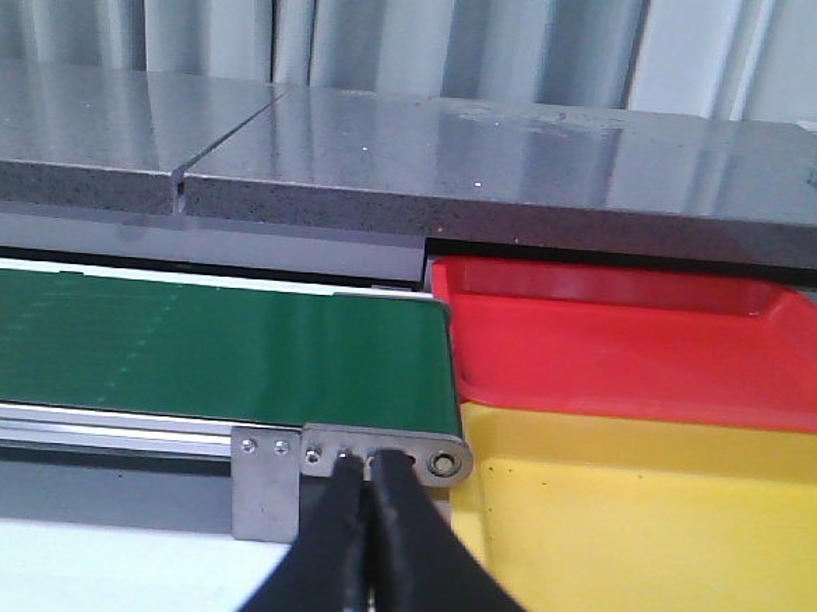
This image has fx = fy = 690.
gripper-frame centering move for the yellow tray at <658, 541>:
right 147 millimeters / down 165 millimeters
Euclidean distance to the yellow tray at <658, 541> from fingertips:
299 millimeters
